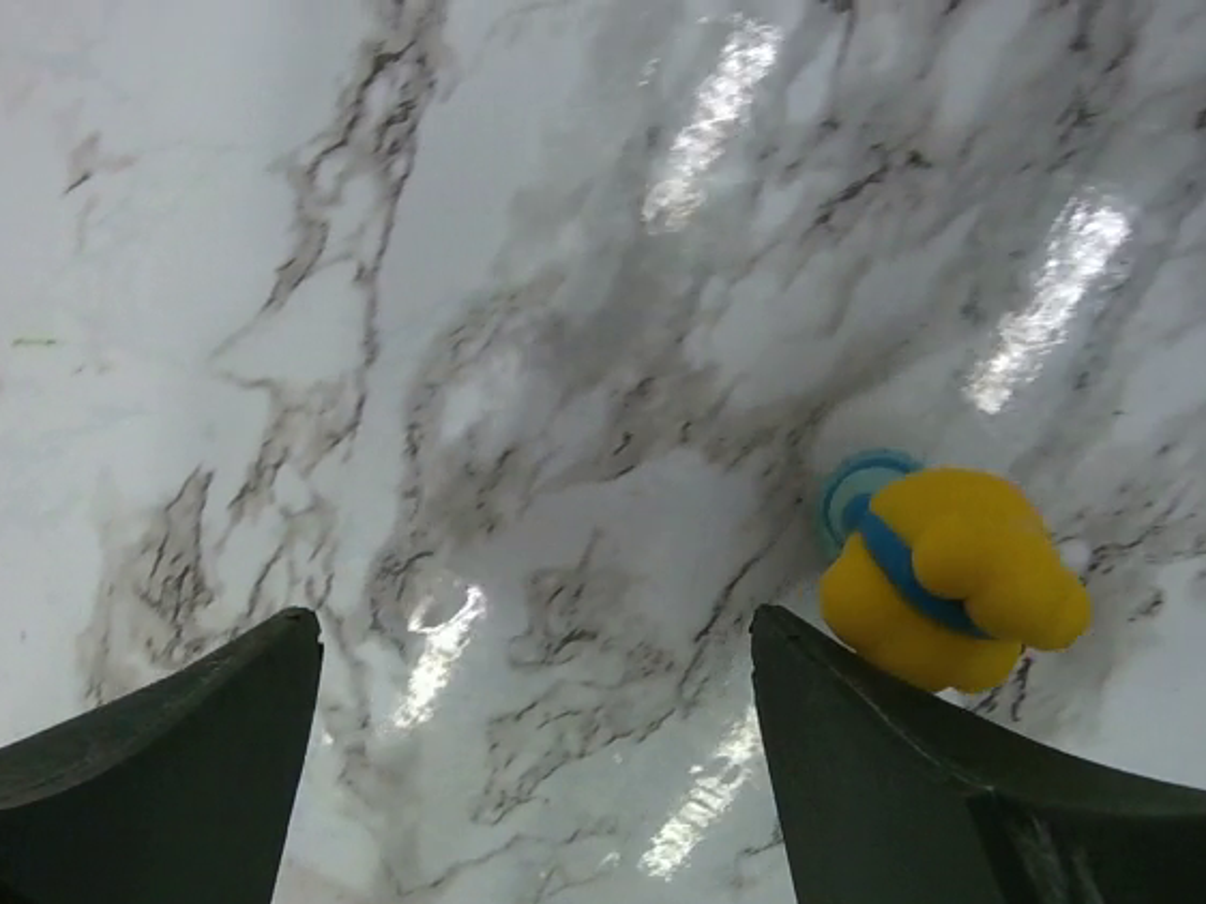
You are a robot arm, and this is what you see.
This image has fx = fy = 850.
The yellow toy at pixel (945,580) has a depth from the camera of 11cm.
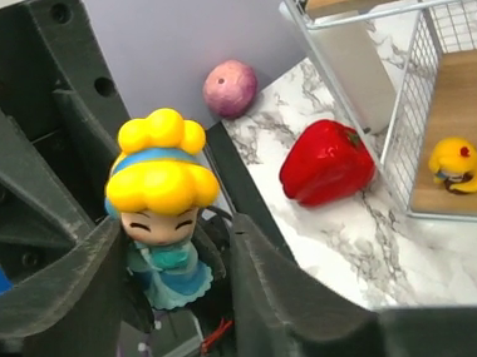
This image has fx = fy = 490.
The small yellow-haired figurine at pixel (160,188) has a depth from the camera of 12cm.
